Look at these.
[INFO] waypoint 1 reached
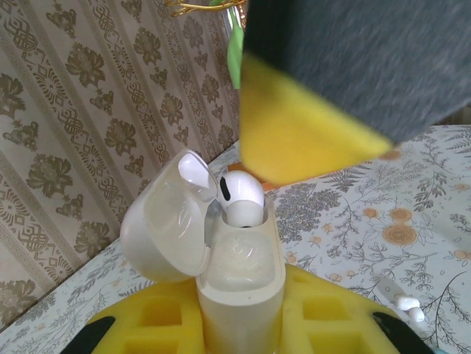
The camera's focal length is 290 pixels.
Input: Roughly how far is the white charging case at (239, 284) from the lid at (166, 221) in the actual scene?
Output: 0.021 meters
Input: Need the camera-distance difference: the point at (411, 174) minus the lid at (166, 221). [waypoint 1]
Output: 0.403 meters
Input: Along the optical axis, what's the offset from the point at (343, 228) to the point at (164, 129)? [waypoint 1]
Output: 0.227 meters
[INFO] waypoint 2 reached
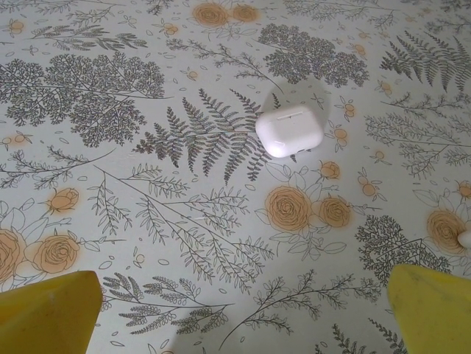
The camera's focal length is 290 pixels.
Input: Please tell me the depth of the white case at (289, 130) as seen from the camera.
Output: 0.248 meters
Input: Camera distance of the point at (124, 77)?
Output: 0.270 meters
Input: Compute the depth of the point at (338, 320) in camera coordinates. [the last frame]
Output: 0.209 meters
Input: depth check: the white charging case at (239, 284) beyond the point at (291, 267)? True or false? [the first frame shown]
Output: false
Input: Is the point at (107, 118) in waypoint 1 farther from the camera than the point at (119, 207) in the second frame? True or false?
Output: true
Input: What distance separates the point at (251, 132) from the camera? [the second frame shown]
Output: 0.266 meters
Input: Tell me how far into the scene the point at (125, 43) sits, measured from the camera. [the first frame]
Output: 0.542 meters
